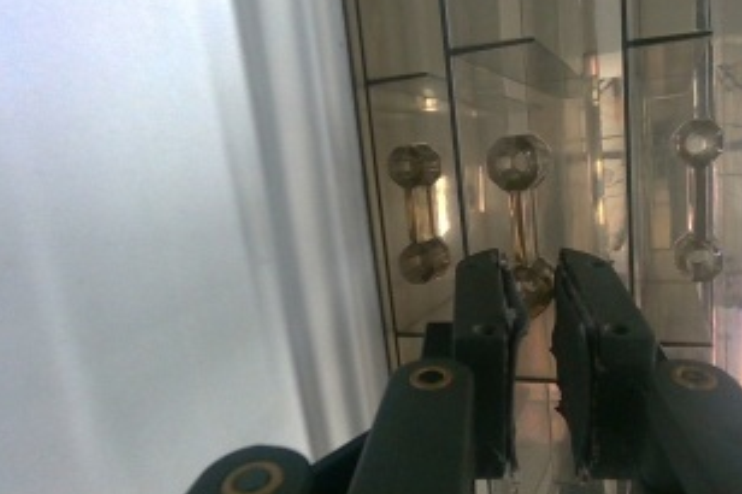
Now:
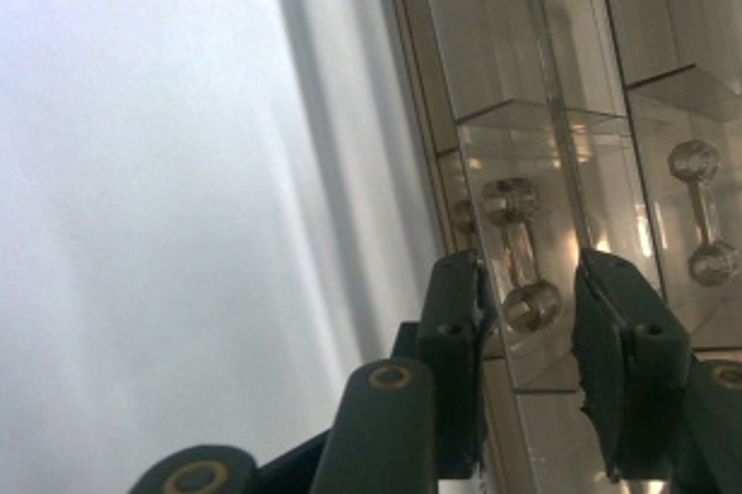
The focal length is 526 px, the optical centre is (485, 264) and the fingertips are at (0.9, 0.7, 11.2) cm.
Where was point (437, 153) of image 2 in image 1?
[367, 79]
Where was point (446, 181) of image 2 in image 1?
[375, 118]
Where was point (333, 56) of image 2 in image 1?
out of view
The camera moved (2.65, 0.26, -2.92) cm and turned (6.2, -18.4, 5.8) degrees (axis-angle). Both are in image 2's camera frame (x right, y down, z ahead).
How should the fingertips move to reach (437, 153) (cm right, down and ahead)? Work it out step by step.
In image 1: (367, 79)
Lens distortion: small
Corrected for the turn = (367, 79) rotated by (-6.2, 18.4, -5.8) degrees = (525, 148)
Shift in x = 525 - 437 = 88 px
Pixels from centre = 525 - 485 = 40 px
Depth = (focal length × move right - pixels from centre × move ahead) / shift = (526 × 2.65 - 40 × (-2.92)) / 88 = (1393.9 - (-116.8)) / 88 = 1510.7 / 88 = 17.2 cm
Right of the camera = (x - centre x) × depth / focal length = (437 - 485) × 17.2 / 526 = -1.6 cm
Down from the camera = (y - centre y) × depth / focal length = (153 - 264) × 17.2 / 526 = -3.6 cm
Offset = (right, down, depth) - fingertips = (-1.6, -3.6, 17.2) - (0.9, 0.7, 11.2) = (-2.5, -4.3, 6.0) cm
Between the fingers? no
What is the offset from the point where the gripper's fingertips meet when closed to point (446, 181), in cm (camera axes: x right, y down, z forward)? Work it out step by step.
In image 1: (375, 118)
Lens distortion: small
Corrected for the turn = (375, 118) rotated by (-6.2, 18.4, -5.8) degrees = (535, 183)
Shift in x = 535 - 446 = 89 px
Pixels from centre = 535 - 485 = 50 px
Depth = (focal length × move right - pixels from centre × move ahead) / shift = (526 × 2.65 - 50 × (-2.92)) / 89 = (1393.9 - (-146)) / 89 = 1539.9 / 89 = 17.3 cm
Right of the camera = (x - centre x) × depth / focal length = (446 - 485) × 17.3 / 526 = -1.3 cm
Down from the camera = (y - centre y) × depth / focal length = (181 - 264) × 17.3 / 526 = -2.7 cm
Offset = (right, down, depth) - fingertips = (-1.3, -2.7, 17.3) - (0.9, 0.7, 11.2) = (-2.2, -3.4, 6.1) cm
Between the fingers? no
